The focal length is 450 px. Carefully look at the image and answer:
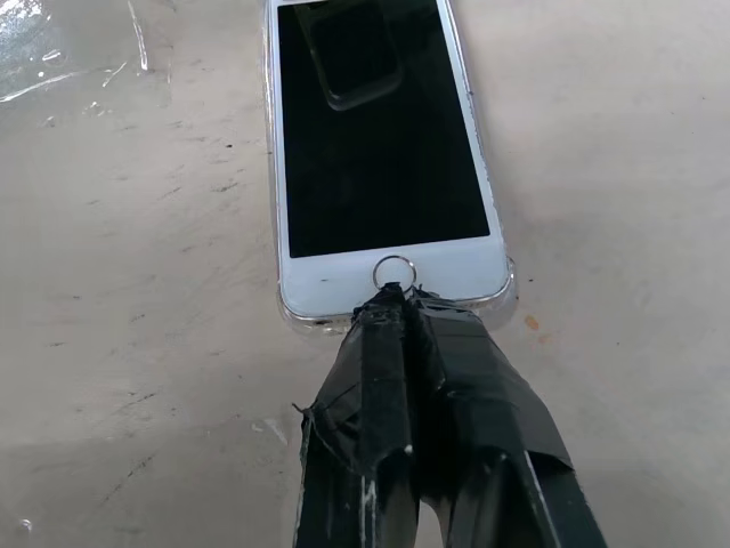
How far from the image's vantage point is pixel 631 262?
0.12 metres

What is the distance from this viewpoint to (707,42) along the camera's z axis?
137 mm

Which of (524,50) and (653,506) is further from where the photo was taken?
(524,50)

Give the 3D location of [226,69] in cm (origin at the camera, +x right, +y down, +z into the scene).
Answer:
(-4.3, -6.6, 14.3)

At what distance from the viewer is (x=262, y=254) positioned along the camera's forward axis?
0.411 feet

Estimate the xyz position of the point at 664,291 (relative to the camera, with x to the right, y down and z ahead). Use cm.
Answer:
(7.8, 0.5, 11.4)

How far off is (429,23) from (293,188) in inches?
2.70

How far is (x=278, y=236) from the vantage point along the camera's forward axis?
0.396 feet

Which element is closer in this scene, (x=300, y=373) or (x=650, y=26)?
(x=300, y=373)

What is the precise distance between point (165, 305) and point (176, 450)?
38mm

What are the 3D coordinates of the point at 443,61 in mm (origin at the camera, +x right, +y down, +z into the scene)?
(25, -63, 134)

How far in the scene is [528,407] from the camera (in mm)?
63

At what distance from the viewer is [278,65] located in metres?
0.14

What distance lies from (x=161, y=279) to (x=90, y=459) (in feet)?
0.16

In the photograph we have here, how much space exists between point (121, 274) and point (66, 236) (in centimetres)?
2.2

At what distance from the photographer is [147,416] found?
0.11 meters

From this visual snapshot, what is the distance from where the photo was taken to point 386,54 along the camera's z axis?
5.32 inches

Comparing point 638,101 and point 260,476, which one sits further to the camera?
point 638,101

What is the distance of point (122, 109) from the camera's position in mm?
140

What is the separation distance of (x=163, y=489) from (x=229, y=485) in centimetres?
1.6

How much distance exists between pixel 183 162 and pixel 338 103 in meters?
0.05
